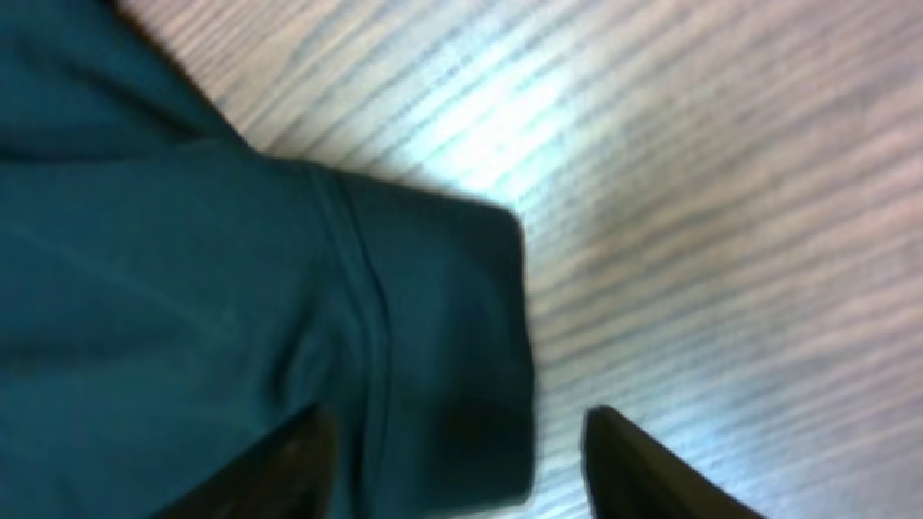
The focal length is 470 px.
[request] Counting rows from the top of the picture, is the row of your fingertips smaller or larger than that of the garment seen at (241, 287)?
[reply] The row number is larger for the fingertips.
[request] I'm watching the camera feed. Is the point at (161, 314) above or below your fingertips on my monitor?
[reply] The point at (161, 314) appears above the fingertips in the shot.
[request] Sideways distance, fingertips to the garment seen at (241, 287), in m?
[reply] 0.086 m to the left.
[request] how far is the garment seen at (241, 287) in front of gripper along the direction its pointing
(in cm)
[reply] About 9.0 cm, forward only.
